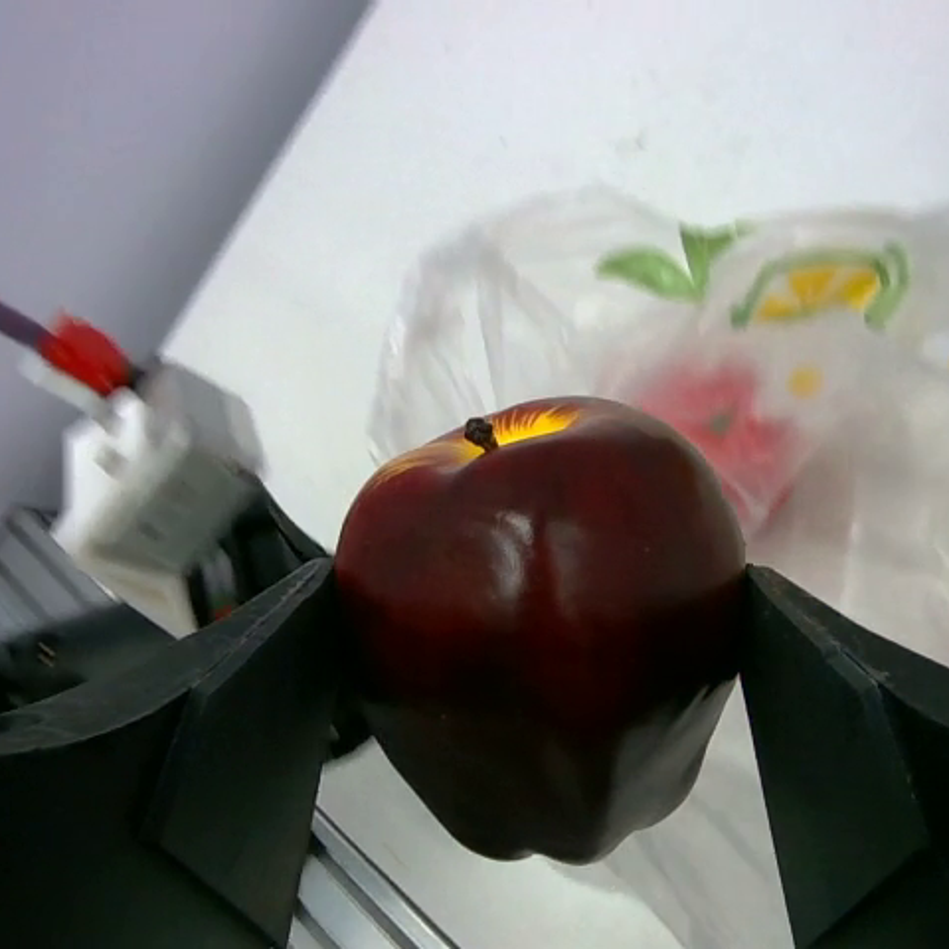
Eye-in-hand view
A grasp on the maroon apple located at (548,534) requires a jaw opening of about 7.2 centimeters.
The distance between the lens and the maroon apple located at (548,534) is 10.9 centimeters.
